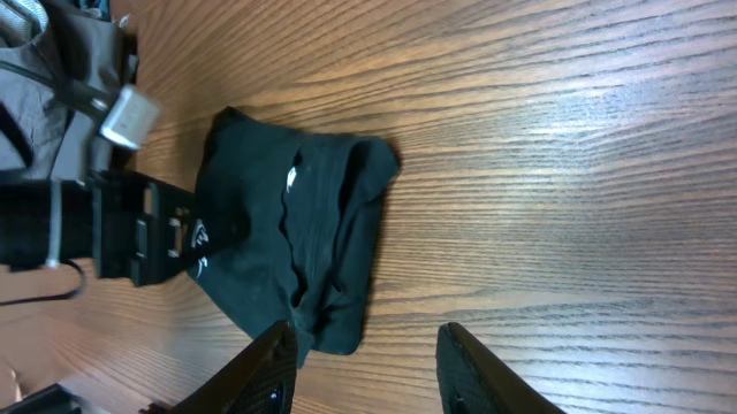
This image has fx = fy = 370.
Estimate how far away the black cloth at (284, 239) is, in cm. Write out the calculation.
Physical size ≈ 13.5 cm
Edge pixels: (193, 219), (371, 258)
Size in pixels = √((371 − 193)² + (258 − 219)²) = 182 px
Distance = focal length × physical size ÷ size in pixels = 370 × 13.5 ÷ 182 = 27.4 cm
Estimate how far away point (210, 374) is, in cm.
43.5
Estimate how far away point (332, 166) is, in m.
0.247
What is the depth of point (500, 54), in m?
0.216
